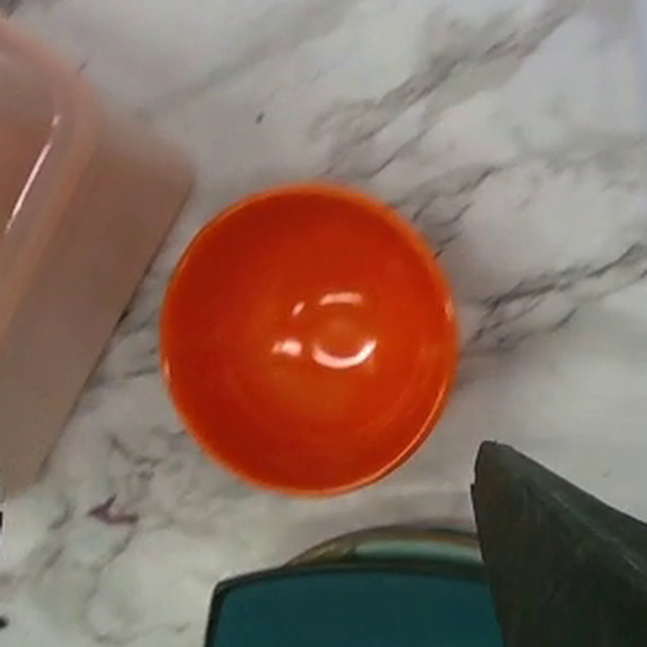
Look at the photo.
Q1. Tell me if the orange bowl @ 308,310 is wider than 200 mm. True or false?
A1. false

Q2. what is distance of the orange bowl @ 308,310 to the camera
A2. 13.0 in, roughly.

